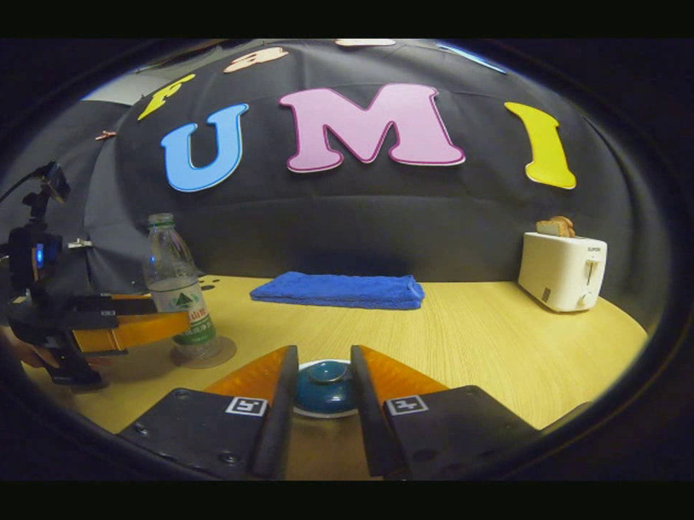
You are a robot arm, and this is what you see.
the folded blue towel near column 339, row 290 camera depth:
43 cm
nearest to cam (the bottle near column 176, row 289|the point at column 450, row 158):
the bottle near column 176, row 289
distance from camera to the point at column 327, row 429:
12 cm
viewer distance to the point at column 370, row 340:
27 cm
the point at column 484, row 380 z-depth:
16 cm
